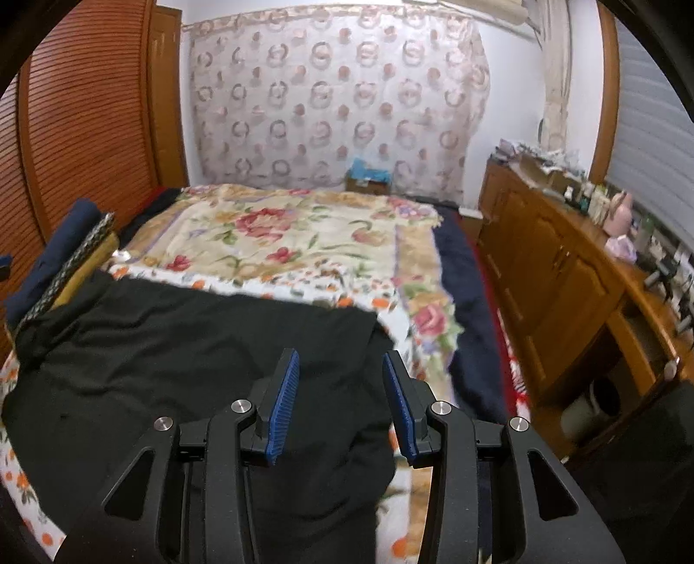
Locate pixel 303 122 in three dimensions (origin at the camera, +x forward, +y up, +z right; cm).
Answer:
(166.6, 120.7, -26.2)

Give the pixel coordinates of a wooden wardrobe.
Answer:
(87, 108)

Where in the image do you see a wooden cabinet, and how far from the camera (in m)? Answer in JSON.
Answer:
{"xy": [564, 282], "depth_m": 0.852}

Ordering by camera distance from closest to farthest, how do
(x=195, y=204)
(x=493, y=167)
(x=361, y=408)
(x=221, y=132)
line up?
(x=361, y=408) < (x=195, y=204) < (x=493, y=167) < (x=221, y=132)

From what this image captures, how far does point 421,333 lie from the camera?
63.2 centimetres

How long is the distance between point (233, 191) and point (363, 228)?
0.765 m

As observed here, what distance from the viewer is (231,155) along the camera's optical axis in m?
1.858

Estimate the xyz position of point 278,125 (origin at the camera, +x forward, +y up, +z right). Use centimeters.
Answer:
(168.9, 121.2, -45.5)

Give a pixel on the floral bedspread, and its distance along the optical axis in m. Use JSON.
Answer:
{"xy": [282, 234], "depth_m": 1.003}

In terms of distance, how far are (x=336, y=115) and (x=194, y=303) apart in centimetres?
182.2

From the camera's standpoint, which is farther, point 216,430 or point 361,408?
point 361,408

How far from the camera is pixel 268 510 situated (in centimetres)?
13.3

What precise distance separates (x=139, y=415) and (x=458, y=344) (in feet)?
2.137

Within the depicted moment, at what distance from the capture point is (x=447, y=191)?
182.0cm

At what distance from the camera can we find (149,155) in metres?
0.966

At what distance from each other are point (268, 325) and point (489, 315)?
658mm

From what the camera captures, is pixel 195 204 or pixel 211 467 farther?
pixel 195 204

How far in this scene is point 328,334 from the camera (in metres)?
0.274

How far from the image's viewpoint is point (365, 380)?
0.238 m

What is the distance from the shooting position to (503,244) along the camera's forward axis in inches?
57.92
